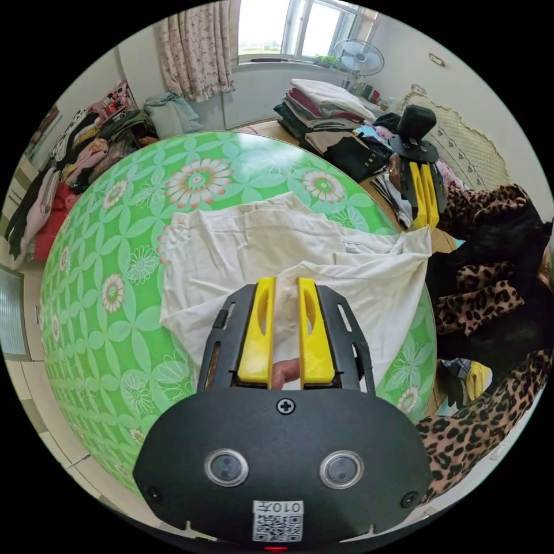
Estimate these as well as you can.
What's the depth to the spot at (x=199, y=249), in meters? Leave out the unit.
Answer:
0.216
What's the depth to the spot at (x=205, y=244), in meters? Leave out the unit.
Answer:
0.219
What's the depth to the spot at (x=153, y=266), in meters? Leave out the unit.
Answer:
0.206
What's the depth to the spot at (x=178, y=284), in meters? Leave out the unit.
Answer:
0.205
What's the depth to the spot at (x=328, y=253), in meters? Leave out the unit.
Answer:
0.229
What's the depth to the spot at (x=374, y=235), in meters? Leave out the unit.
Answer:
0.248
